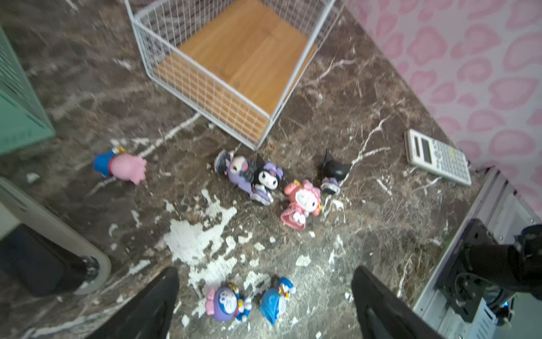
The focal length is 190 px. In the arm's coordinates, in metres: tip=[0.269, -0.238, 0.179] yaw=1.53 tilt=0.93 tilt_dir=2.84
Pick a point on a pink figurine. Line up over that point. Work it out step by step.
Pink figurine: pixel (303, 194)
Where the gripper would land: (222, 266)
Offset right in the picture ≈ 0.098 m
Offset up in the picture ≈ 0.083 m
Picture right, in the arm's axes = (cos(yaw), sin(yaw)) = (cos(1.53), sin(1.53)) = (0.041, 0.999)
Picture up, in the arm's axes = (-sin(yaw), cos(yaw)) = (-0.999, 0.041)
Move = offset right * picture right + offset up * picture up = 0.098 * (0.041, 0.999) + 0.083 * (-0.999, 0.041) = (-0.079, 0.101) m
Target = tip + move = (0.269, -0.238) + (-0.079, 0.101) = (0.190, -0.137) m
Length of the move = sqrt((-0.079)^2 + 0.101^2) = 0.128 m
Lined up already (within 0.02 m)? 0.128 >= 0.02, so no
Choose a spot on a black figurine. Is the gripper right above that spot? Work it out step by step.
Black figurine: pixel (336, 171)
Where the gripper would land: (222, 266)
Offset right in the picture ≈ 0.164 m
Offset up in the picture ≈ 0.128 m
Picture right, in the arm's axes = (cos(yaw), sin(yaw)) = (cos(1.53), sin(1.53)) = (0.041, 0.999)
Picture up, in the arm's axes = (-sin(yaw), cos(yaw)) = (-0.999, 0.041)
Move = offset right * picture right + offset up * picture up = 0.164 * (0.041, 0.999) + 0.128 * (-0.999, 0.041) = (-0.121, 0.169) m
Target = tip + move = (0.269, -0.238) + (-0.121, 0.169) = (0.148, -0.069) m
Length of the move = sqrt((-0.121)^2 + 0.169^2) = 0.208 m
Lined up (within 0.02 m)? 0.208 >= 0.02, so no
